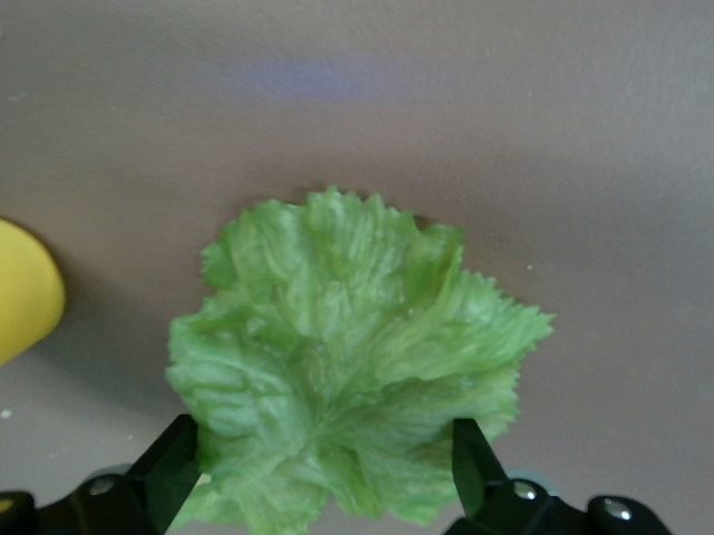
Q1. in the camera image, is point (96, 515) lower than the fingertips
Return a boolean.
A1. True

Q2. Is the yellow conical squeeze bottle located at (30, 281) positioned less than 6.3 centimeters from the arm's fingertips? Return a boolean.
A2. False

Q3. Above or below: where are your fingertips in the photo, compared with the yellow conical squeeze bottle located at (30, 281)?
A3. Below

